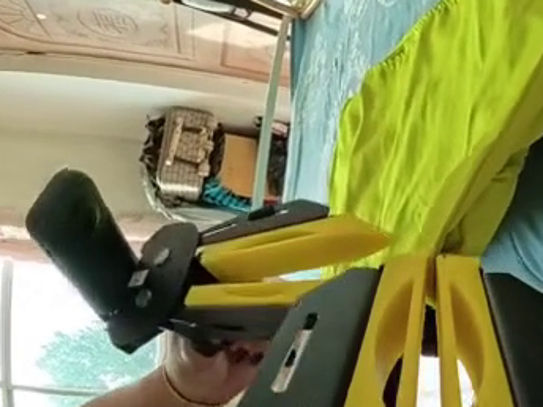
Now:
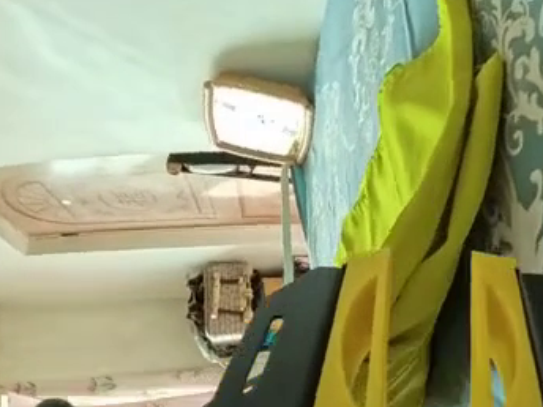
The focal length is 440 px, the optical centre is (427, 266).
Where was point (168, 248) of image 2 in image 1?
[135, 84]
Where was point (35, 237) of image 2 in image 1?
[0, 51]
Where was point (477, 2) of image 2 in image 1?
out of view
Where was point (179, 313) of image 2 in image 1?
[132, 154]
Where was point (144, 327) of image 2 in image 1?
[92, 164]
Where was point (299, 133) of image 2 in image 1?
out of view
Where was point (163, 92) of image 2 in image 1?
out of view
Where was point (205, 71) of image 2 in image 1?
out of view
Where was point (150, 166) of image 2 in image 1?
out of view
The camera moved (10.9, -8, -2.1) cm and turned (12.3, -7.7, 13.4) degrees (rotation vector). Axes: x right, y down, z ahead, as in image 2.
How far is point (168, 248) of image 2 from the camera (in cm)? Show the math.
In image 1: (135, 84)
Lens distortion: too large to triangulate
Estimated depth ≈ 301.7 cm
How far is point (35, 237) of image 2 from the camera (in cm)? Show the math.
In image 1: (0, 51)
Lens distortion: too large to triangulate
Estimated depth ≈ 262.8 cm
